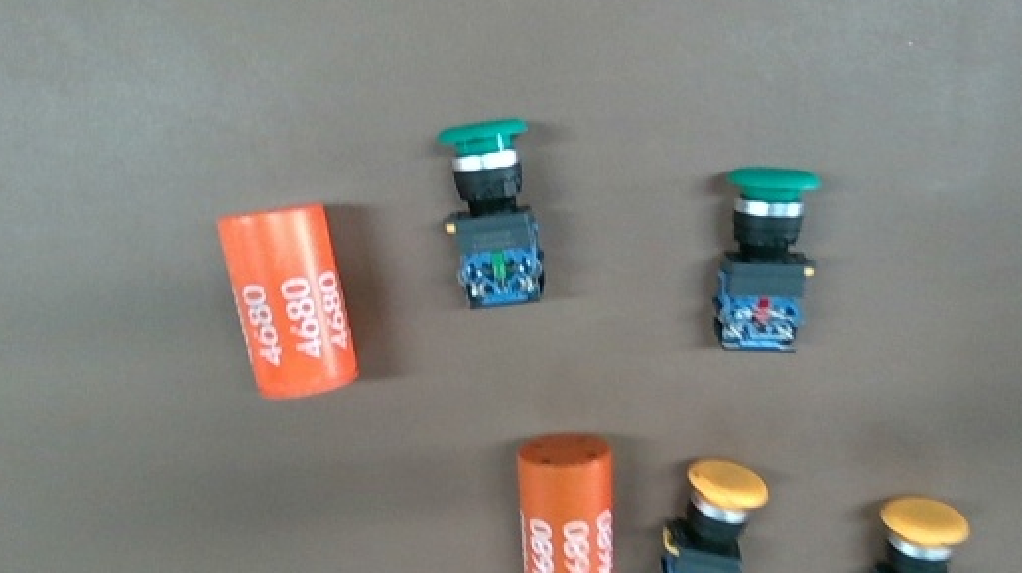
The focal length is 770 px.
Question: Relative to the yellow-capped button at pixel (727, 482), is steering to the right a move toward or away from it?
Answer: toward

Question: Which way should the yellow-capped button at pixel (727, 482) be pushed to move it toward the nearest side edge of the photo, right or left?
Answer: right

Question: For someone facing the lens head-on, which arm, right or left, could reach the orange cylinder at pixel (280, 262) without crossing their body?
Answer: right

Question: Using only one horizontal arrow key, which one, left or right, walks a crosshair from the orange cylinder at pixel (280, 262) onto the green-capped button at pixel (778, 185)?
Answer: right

